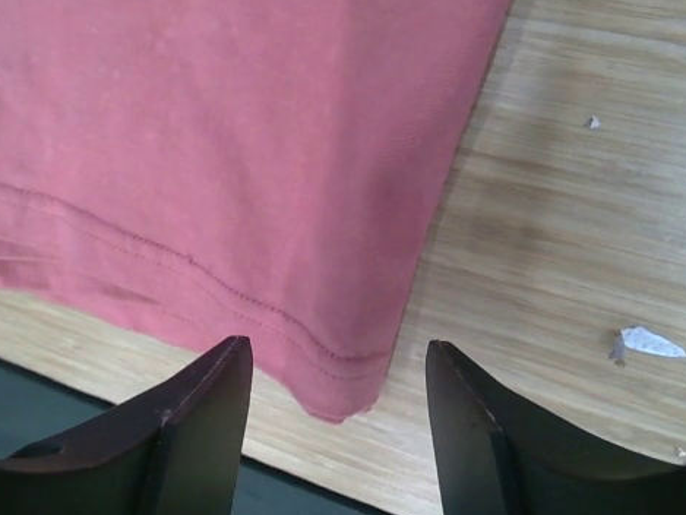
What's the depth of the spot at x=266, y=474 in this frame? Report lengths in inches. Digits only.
8.7
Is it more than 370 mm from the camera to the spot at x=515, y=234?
no
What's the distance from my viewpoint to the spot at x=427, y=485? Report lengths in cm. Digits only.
19.6
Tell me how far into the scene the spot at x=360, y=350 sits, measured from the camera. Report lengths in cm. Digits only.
16.7
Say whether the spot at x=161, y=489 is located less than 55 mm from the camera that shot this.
no
